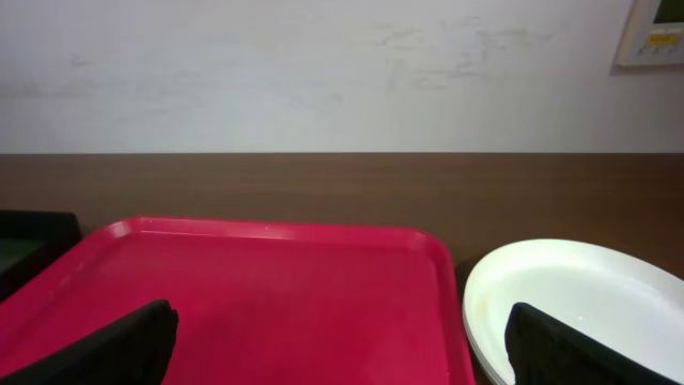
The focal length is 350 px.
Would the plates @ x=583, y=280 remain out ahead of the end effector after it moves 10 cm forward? yes
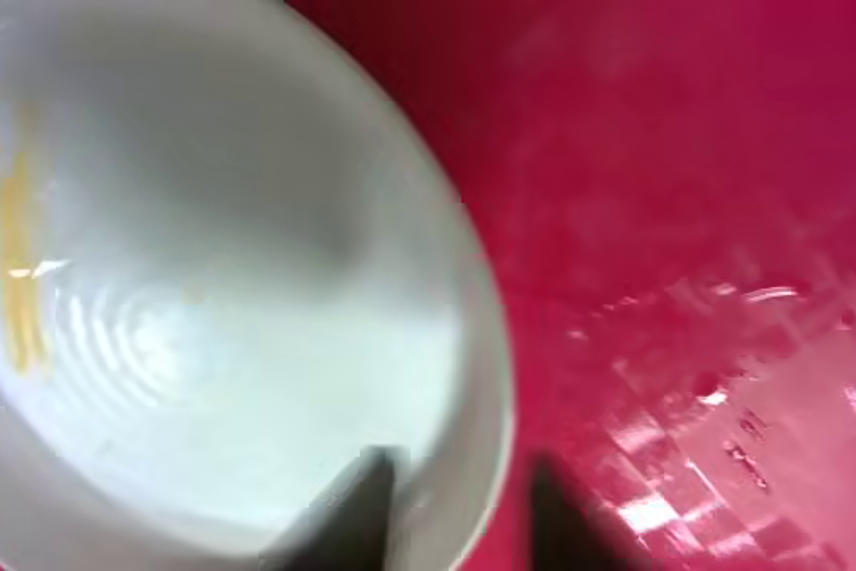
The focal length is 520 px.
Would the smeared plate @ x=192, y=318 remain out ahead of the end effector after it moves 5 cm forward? no
